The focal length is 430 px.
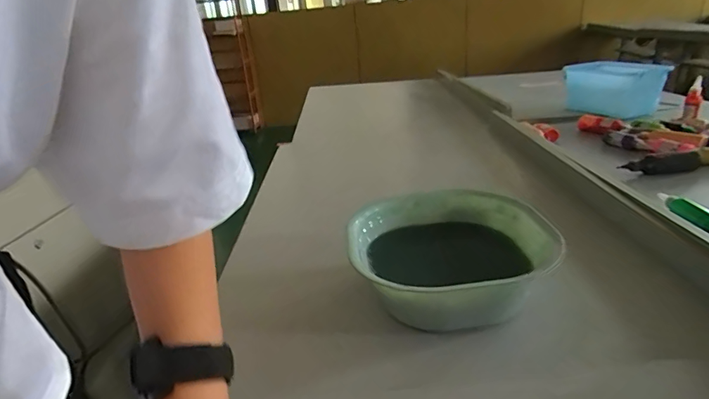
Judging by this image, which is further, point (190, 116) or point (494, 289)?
point (494, 289)

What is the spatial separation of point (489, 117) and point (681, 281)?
75.9 cm

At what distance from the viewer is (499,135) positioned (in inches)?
42.46

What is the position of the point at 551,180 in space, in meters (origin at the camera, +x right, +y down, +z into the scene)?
(0.390, -0.038, 0.864)

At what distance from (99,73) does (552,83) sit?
5.006 feet

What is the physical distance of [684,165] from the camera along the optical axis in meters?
0.81

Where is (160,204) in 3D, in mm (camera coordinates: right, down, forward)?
(-116, 3, 259)

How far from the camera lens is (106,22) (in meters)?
0.20

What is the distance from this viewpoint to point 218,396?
0.27 meters

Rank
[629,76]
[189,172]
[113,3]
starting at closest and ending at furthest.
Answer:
[113,3], [189,172], [629,76]

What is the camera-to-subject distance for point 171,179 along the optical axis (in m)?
0.26

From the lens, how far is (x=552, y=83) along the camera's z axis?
1473mm

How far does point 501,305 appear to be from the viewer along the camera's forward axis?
1.504ft

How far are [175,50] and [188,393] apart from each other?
19.5 centimetres

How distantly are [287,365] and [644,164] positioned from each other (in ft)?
2.43

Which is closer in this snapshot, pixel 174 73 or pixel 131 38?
pixel 131 38

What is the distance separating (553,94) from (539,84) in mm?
118

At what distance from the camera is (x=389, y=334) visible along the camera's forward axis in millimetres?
490

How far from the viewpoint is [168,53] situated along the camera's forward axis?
0.23 m

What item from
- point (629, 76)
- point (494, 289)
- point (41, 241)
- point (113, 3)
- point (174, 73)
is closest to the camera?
point (113, 3)

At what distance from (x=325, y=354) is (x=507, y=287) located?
0.685ft

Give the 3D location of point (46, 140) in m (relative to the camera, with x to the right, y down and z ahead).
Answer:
(-0.171, -0.033, 0.242)

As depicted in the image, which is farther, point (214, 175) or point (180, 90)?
point (214, 175)
